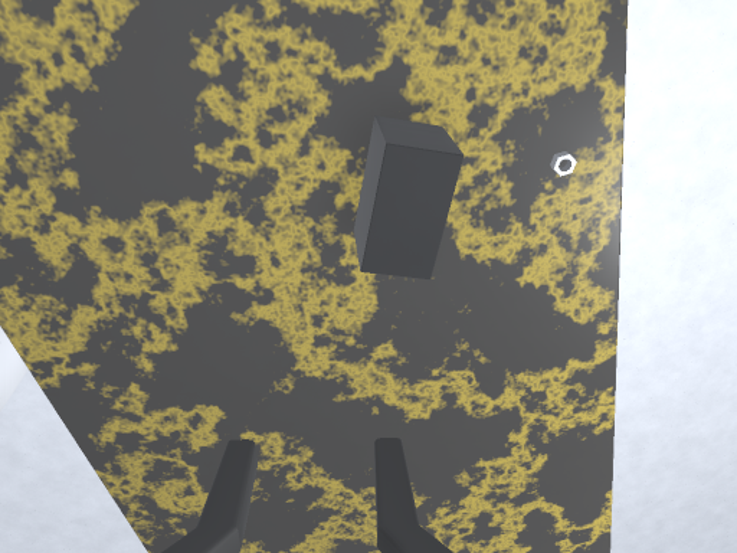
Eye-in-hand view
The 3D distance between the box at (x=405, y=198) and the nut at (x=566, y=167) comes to 16 cm.
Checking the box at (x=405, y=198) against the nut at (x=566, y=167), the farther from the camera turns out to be the nut.
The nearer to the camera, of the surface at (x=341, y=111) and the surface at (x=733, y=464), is the surface at (x=341, y=111).
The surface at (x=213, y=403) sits 54 cm from the camera.
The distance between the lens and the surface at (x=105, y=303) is 48 cm.
